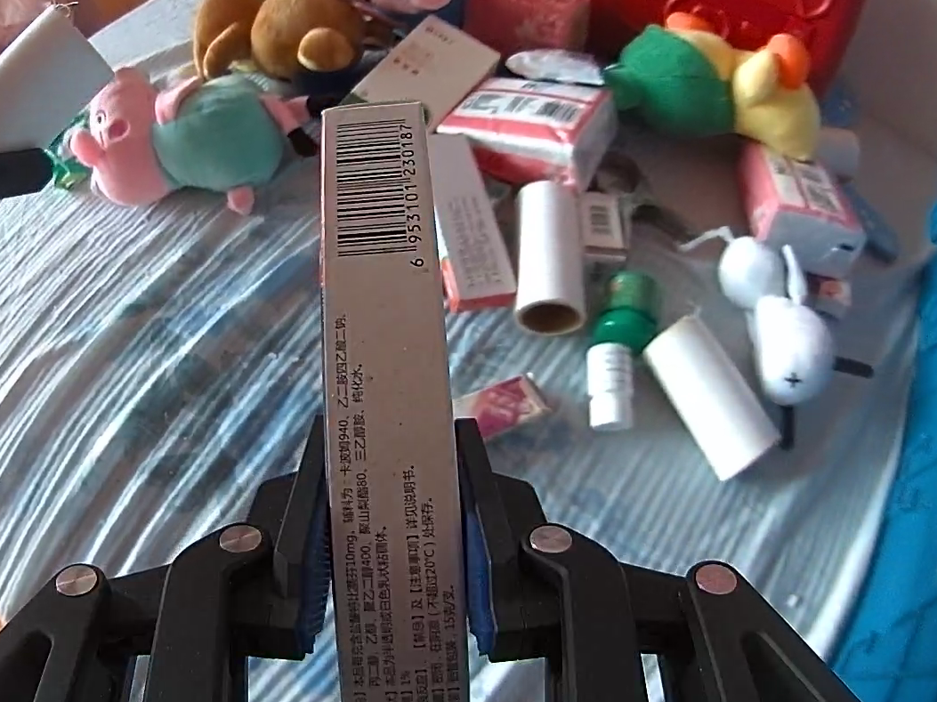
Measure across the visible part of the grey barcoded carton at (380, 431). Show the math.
Actual size ≈ 2.3 cm
Edge pixels: (326, 435), (453, 427)
Apparent size = √((453 − 326)² + (435 − 427)²) = 127 px
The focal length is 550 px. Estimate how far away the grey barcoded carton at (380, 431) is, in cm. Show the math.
Depth = focal length × actual size / apparent size = 550 × 2.3 / 127 = 10.0 cm
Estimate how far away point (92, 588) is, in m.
0.062
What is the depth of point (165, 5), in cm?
67.5
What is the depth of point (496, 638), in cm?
6.5
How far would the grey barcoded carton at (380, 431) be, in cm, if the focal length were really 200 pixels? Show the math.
Depth = focal length × actual size / apparent size = 200 × 2.3 / 127 = 3.6 cm
